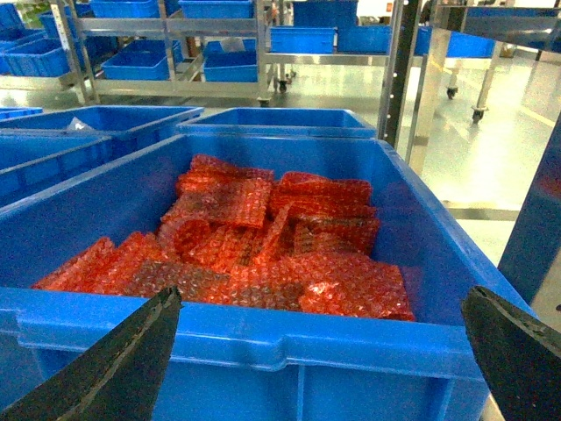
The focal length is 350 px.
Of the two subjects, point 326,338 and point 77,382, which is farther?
point 326,338

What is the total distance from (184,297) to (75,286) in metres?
0.085

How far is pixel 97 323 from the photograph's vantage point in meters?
0.152

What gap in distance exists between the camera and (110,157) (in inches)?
22.95

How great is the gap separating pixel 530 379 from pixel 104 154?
61.4 cm

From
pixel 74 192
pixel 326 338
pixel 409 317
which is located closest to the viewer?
pixel 326 338

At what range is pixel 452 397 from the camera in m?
0.158

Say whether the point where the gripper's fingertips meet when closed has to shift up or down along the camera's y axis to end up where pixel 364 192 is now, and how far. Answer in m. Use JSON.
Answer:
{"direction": "up", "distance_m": 0.061}

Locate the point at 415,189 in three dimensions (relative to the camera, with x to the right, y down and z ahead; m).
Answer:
(0.121, -0.027, 0.325)

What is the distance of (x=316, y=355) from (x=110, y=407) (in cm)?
9.5

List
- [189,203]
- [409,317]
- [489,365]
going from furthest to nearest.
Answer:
1. [189,203]
2. [409,317]
3. [489,365]

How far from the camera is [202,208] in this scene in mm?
471

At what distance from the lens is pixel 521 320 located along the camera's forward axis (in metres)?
0.086

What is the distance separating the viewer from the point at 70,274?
29.6 centimetres

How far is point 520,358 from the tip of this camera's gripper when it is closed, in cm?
5.0

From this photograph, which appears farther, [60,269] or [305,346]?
[60,269]

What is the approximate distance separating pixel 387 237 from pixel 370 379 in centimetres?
27.9

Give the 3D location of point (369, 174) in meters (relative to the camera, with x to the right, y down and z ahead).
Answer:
(0.136, -0.072, 0.572)

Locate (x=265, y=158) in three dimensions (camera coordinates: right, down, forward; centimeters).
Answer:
(-3.5, -10.3, 59.2)

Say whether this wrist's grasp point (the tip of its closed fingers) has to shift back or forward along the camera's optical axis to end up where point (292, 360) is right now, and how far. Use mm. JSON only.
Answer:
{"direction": "forward", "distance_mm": 48}

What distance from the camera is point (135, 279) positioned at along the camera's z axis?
0.932ft

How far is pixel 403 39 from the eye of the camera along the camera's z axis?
738 millimetres

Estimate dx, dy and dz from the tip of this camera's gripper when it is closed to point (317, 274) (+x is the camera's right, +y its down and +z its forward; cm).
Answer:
(1.8, 2.5, 20.1)

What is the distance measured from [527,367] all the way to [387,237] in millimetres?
344

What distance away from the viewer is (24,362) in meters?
0.180

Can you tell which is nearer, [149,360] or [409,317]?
[149,360]

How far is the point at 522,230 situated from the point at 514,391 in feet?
0.740
